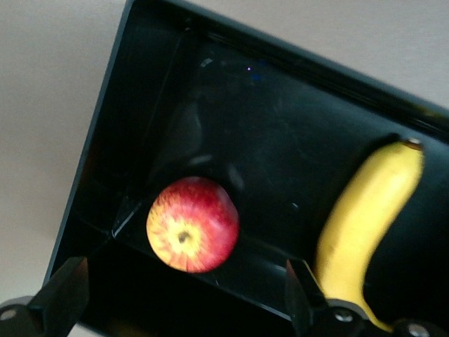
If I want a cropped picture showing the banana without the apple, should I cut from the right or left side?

left

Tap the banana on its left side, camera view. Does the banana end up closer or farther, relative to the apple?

farther

